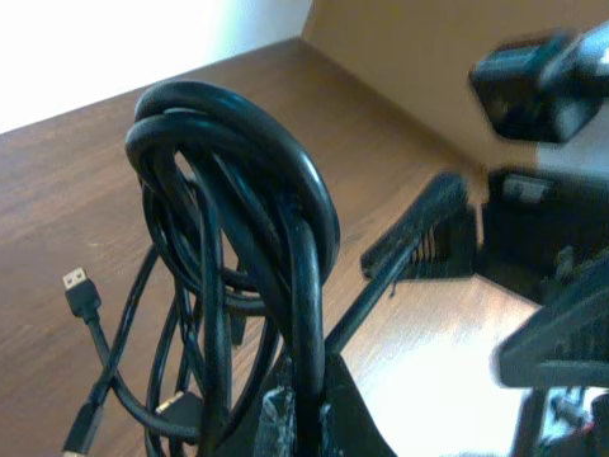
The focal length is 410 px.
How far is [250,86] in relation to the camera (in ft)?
2.545

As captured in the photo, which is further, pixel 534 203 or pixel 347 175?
pixel 347 175

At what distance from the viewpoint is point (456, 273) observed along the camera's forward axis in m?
0.244

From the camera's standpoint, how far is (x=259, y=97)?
765mm

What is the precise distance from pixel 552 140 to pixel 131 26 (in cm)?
58.3

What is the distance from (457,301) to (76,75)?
620 mm

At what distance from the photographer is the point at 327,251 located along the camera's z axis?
0.094 m

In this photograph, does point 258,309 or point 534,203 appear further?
point 534,203

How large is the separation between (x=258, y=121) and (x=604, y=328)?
0.141 meters

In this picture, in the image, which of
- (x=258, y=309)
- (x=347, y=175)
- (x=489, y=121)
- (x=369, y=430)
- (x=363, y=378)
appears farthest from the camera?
(x=347, y=175)

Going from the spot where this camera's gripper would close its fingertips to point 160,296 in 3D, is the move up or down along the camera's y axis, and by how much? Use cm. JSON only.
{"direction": "down", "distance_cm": 4.1}

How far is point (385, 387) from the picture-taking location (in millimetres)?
480

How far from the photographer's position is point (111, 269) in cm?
45.9

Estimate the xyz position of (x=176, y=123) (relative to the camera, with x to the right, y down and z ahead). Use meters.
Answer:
(-0.028, -0.023, 0.090)

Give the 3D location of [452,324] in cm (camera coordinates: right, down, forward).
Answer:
(21.0, 13.6, 57.6)

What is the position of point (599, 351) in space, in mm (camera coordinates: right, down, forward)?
(106, 44, 142)

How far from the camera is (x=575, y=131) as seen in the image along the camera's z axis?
171mm

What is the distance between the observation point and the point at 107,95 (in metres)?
0.623

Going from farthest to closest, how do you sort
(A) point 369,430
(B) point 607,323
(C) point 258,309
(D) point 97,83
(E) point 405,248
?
(D) point 97,83
(E) point 405,248
(B) point 607,323
(C) point 258,309
(A) point 369,430

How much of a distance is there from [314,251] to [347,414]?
1.36 inches

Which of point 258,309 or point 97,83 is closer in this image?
point 258,309

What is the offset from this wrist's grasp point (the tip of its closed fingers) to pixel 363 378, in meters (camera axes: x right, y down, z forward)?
(0.067, 0.141, 0.382)

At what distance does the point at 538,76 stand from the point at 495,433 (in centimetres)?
47.4

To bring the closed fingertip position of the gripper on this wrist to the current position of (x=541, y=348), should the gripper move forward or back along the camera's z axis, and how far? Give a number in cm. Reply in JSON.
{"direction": "forward", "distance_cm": 3.6}

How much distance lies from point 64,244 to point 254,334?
23.1 cm

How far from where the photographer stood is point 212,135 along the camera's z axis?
88mm

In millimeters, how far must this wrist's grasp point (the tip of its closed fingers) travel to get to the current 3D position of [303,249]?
30
